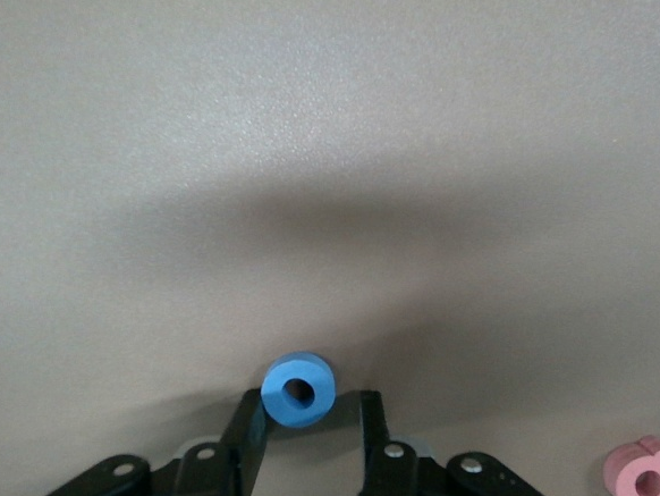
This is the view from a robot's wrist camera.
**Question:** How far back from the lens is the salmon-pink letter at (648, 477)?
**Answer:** 6.4 inches.

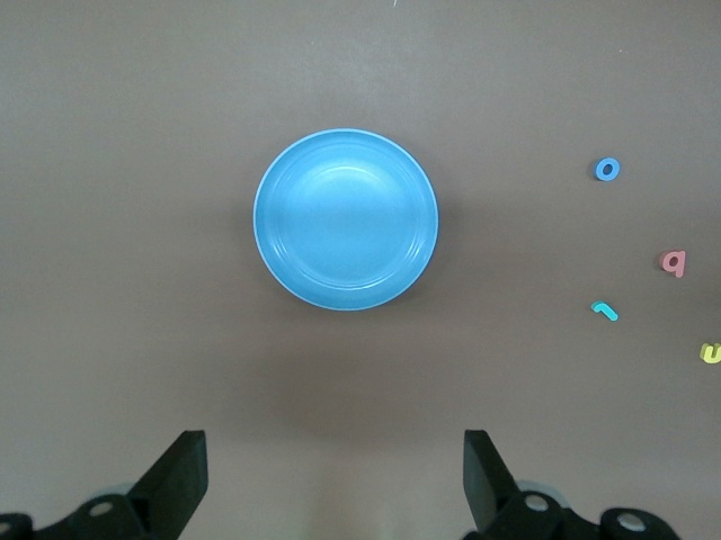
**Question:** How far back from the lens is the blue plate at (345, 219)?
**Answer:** 19.2 inches.

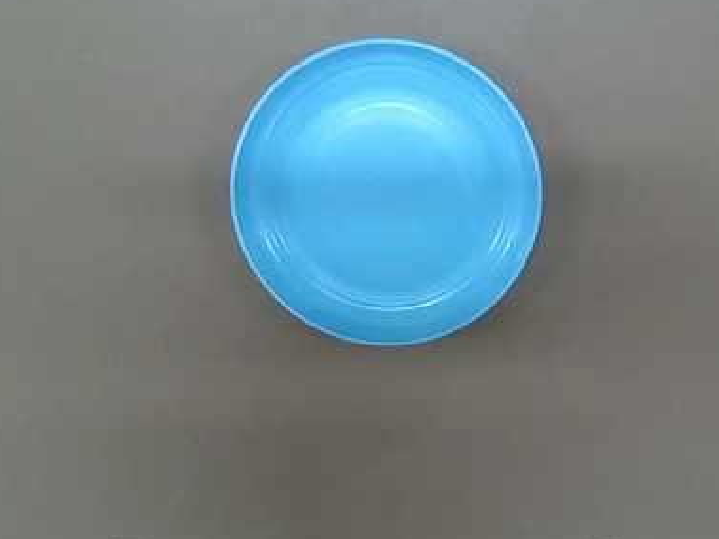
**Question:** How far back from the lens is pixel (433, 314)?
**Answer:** 19.6 inches.

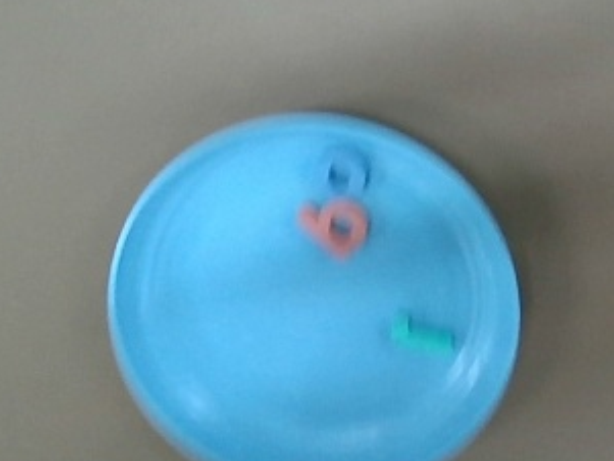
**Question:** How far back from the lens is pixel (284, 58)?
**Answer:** 14.7 inches.

